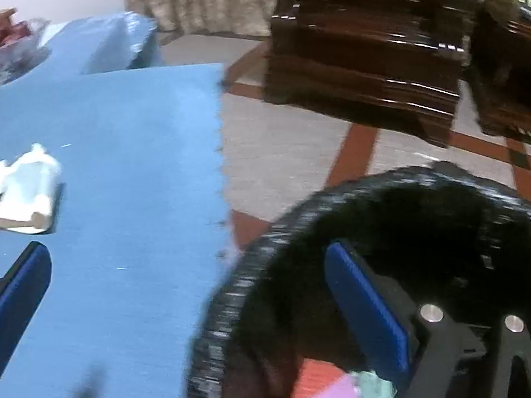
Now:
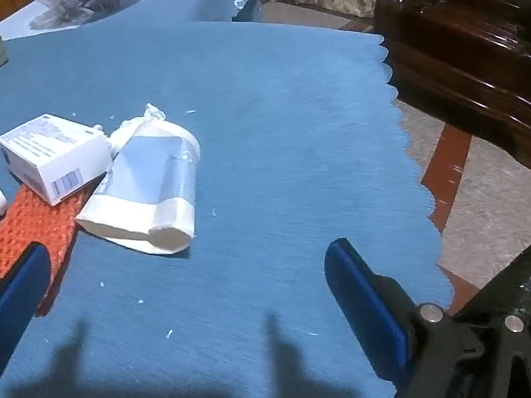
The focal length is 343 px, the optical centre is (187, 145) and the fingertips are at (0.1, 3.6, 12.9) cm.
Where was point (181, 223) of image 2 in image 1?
[43, 210]
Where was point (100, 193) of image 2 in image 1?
[1, 200]
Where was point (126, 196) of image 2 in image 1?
[15, 200]
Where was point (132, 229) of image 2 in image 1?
[20, 219]
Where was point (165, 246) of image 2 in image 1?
[38, 227]
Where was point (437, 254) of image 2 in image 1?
[221, 217]
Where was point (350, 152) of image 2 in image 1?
[171, 157]
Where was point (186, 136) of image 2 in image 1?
[49, 161]
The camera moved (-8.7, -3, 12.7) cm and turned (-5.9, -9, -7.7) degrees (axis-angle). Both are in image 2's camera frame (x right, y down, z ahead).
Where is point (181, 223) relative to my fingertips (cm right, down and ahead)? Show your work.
In image 1: (43, 210)
Lens distortion: too large to triangulate
Estimated depth ≈ 18.1 cm
Right of the camera = (x - centre x) * depth / focal length = (181 - 187) * 18.1 / 343 = -0.3 cm
Down from the camera = (y - centre y) * depth / focal length = (223 - 145) * 18.1 / 343 = 4.1 cm
From the fingertips = (right, down, depth) - fingertips = (-0.3, 4.1, 18.1) - (0.1, 3.6, 12.9) = (-0.4, 0.5, 5.2) cm
Between the fingers? no
